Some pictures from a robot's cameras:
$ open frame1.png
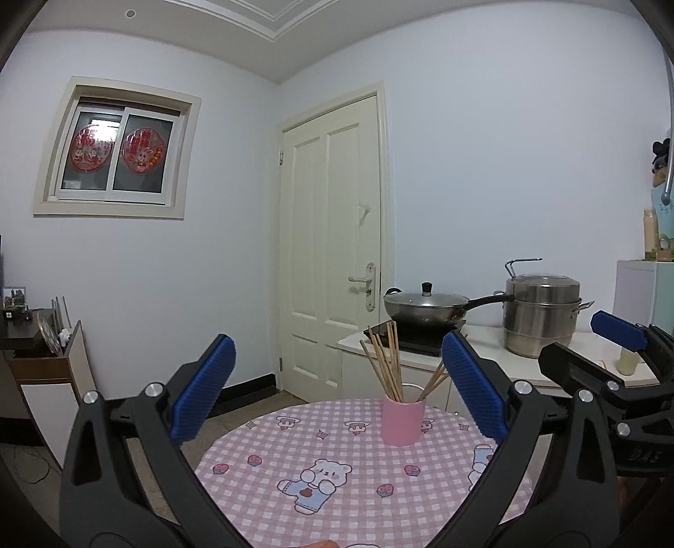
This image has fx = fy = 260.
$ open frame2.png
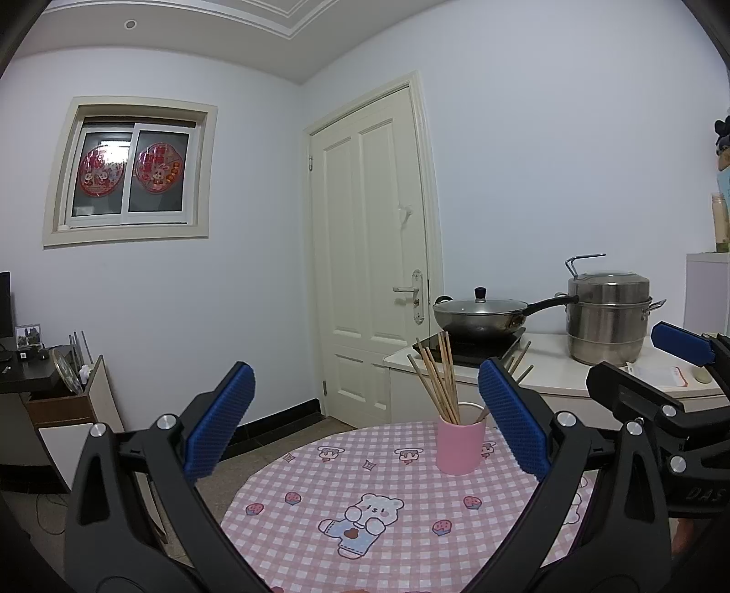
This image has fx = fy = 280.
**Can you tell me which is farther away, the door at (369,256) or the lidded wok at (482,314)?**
That would be the door.

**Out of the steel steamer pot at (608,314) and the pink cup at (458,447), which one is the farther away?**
Probably the steel steamer pot.

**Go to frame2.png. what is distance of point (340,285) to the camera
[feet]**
Its depth is about 6 ft.

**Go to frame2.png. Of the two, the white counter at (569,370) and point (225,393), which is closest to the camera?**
Going with point (225,393).

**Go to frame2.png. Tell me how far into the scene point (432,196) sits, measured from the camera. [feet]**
Approximately 4 ft.

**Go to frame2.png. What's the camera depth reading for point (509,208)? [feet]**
Somewhere near 3 ft.

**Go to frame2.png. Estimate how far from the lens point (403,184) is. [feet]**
4 ft or so.

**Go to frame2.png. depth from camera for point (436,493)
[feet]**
1 ft.

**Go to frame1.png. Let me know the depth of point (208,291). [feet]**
Around 5 ft.

